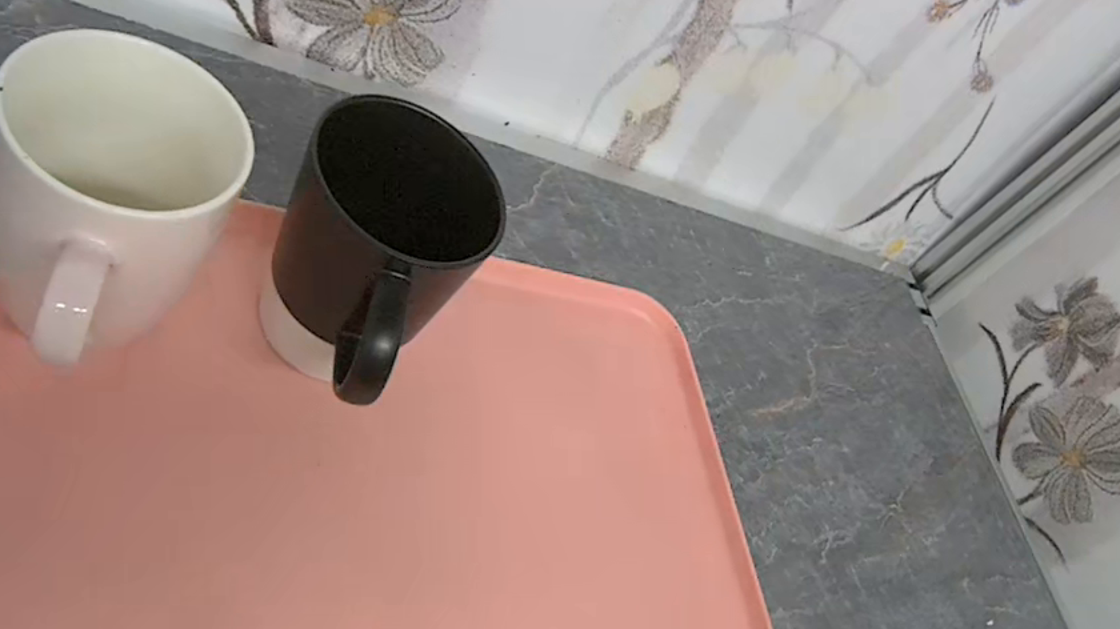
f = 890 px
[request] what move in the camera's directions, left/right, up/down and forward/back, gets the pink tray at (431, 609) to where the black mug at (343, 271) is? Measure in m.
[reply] 0.029 to the left, then 0.136 up, then 0.027 back
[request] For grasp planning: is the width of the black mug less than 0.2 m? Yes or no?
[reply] yes
